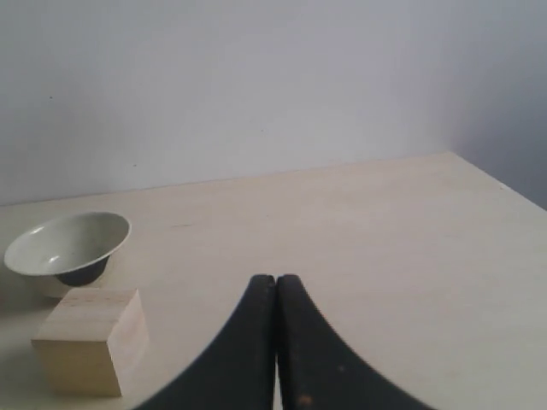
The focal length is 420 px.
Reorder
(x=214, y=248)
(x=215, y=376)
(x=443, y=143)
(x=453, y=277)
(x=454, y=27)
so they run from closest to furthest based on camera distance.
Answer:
(x=215, y=376) → (x=453, y=277) → (x=214, y=248) → (x=454, y=27) → (x=443, y=143)

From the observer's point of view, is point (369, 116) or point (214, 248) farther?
point (369, 116)

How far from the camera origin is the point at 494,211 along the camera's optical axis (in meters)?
0.547

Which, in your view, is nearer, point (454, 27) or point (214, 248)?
point (214, 248)

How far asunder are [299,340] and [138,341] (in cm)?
31.6

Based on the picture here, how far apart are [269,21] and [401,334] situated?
1.449 feet

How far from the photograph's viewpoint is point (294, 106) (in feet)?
2.160

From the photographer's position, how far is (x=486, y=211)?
548 mm

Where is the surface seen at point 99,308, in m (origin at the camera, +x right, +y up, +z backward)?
(-0.137, -0.095, -0.337)

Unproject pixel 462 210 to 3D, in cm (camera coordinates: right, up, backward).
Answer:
(24.9, -2.9, -55.5)

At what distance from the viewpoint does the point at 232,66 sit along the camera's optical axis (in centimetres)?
61.8

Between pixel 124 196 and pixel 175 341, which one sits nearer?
pixel 175 341

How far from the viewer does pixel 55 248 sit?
1.609ft

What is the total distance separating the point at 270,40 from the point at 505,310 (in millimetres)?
447

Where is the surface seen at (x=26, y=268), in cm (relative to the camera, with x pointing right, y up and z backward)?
(-25.3, -8.2, -43.7)

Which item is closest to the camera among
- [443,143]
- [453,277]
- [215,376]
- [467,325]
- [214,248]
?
[215,376]

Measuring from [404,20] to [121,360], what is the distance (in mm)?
566

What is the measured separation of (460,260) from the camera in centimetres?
45.9

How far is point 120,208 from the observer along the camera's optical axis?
63.1cm

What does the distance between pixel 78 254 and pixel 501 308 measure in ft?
1.483

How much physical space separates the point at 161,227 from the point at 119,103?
20.1 centimetres

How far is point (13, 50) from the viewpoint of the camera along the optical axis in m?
0.574

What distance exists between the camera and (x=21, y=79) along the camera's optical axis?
59.3cm
